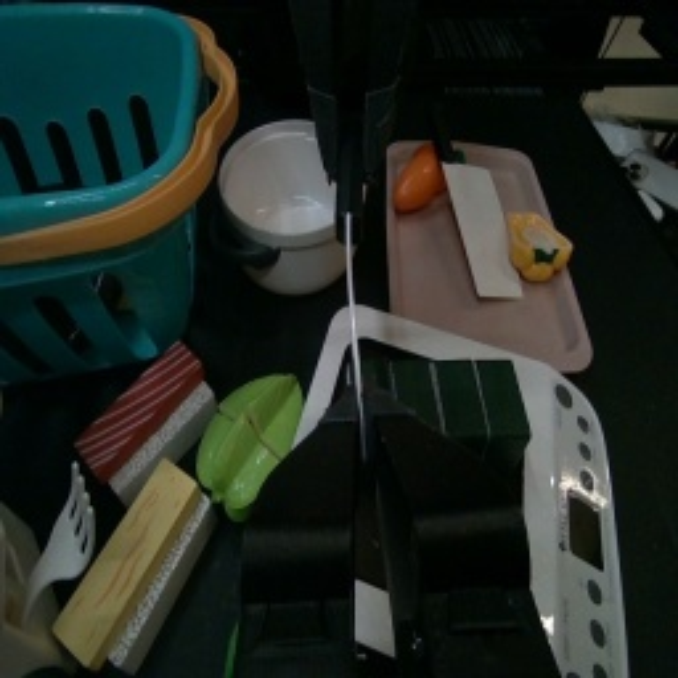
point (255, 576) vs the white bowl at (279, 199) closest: Point (255, 576)
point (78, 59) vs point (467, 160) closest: Point (78, 59)
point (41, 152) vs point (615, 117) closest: Point (41, 152)
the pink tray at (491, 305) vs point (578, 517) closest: Point (578, 517)
